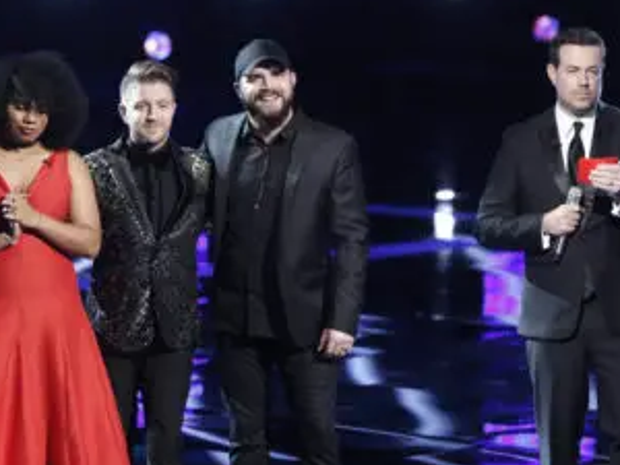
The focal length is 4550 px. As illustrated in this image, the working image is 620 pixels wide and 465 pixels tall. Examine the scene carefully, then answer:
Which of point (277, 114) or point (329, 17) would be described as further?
point (329, 17)

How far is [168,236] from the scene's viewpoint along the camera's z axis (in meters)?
15.0

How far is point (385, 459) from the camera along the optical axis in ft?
67.2

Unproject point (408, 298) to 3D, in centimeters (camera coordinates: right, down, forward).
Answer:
(72, 48, 3316)

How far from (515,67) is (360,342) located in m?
44.7

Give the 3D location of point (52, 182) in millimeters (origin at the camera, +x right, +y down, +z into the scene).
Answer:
(-829, -160, 14651)

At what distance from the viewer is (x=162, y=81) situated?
14.9 meters

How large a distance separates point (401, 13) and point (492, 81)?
652cm

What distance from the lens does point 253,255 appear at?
15.0m

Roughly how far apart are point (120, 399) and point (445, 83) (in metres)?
61.1

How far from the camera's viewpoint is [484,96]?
74.2 m

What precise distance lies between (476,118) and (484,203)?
53.9 m

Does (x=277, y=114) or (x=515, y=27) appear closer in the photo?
(x=277, y=114)

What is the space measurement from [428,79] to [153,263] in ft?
203

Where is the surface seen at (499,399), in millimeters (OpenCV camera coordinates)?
(1005, 890, 24193)

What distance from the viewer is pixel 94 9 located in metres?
69.6

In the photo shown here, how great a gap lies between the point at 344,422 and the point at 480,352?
17.8 feet

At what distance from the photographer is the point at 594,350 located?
15.6 metres

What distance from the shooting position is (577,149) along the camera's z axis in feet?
51.7

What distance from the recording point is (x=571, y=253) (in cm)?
1561

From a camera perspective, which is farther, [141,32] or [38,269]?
[141,32]
